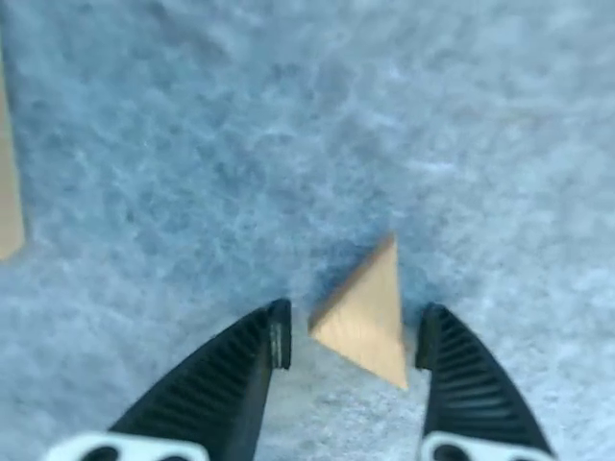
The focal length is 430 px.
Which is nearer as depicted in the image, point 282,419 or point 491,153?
point 491,153

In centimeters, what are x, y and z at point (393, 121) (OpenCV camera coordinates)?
(1.6, -2.3, 9.1)

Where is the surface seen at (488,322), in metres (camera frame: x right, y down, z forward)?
(0.047, 0.025, 0.119)

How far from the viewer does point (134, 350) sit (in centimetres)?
12.7

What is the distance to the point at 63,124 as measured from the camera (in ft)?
0.310

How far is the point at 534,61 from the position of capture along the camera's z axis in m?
0.085

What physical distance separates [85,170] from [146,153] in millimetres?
16

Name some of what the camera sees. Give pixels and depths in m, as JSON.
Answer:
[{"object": "plain wooden triangle", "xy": [367, 305], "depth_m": 0.107}]

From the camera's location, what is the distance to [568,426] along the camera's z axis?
14.0 centimetres

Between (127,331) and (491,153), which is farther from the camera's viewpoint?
(127,331)

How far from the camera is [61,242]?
11.0 centimetres

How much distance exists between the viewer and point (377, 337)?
0.110 meters

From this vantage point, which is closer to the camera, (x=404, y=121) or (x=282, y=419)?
(x=404, y=121)

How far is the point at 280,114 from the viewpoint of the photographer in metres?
0.091

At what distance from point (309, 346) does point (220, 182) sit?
0.179ft

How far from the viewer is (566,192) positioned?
3.91 inches

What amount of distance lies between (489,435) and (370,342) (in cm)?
3.7

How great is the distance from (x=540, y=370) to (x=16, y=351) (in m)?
0.156
